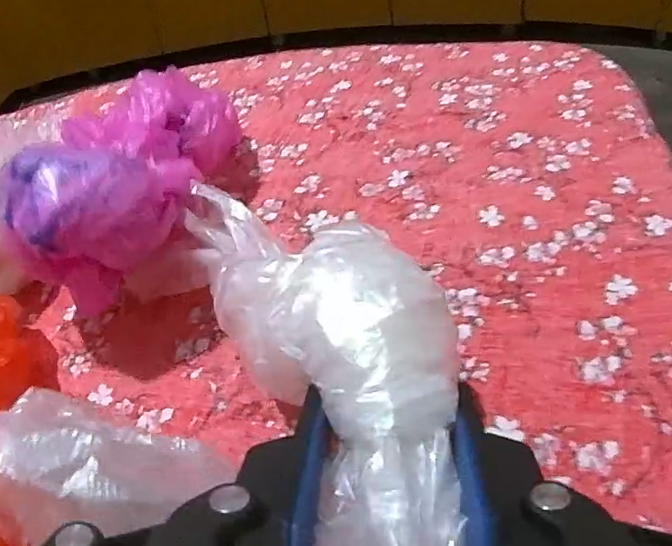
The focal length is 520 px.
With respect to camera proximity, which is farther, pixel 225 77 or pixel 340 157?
pixel 225 77

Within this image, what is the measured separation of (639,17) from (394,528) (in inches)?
62.55

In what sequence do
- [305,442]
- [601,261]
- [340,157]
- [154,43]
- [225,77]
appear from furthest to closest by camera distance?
1. [154,43]
2. [225,77]
3. [340,157]
4. [601,261]
5. [305,442]

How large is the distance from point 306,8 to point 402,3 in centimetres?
27.7

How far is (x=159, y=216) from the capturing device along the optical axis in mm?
152

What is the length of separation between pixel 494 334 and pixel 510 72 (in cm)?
17.4

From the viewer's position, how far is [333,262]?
120 mm

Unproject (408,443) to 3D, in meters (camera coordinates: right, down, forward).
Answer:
(0.014, 0.033, 0.096)

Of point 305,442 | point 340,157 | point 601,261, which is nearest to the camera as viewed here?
point 305,442

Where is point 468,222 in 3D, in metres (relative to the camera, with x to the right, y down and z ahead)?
(0.049, -0.019, 0.187)

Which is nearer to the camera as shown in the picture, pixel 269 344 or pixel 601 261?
pixel 269 344

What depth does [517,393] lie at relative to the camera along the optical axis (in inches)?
5.42

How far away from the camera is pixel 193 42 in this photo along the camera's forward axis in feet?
4.911

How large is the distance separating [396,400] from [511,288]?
0.265ft

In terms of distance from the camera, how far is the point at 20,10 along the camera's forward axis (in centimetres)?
142.3

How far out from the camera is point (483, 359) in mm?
147

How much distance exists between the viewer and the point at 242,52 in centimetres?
154.8

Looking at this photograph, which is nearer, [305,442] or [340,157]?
[305,442]

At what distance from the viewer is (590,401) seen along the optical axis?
13.1 cm

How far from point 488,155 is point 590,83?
9.2cm

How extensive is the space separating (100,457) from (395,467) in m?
0.054

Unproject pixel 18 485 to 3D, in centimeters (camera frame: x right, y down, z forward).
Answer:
(-5.9, 3.8, 7.5)

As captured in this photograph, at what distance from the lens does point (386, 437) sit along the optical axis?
9.6 cm
